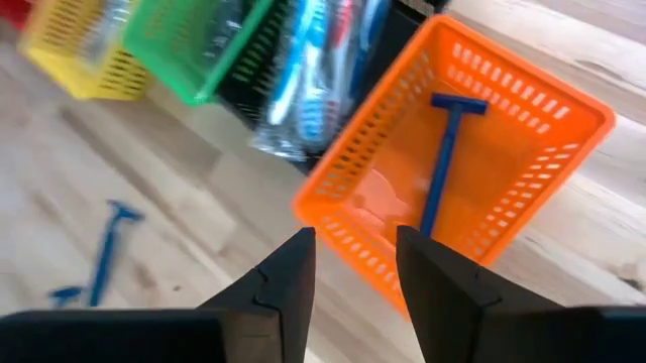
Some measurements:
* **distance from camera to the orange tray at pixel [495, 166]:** 8.9 in
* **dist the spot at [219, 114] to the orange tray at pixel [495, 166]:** 9.5 in
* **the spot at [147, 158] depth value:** 13.1 in
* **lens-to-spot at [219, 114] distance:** 12.2 in
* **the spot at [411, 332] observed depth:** 9.6 in
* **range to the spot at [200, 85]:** 10.5 in
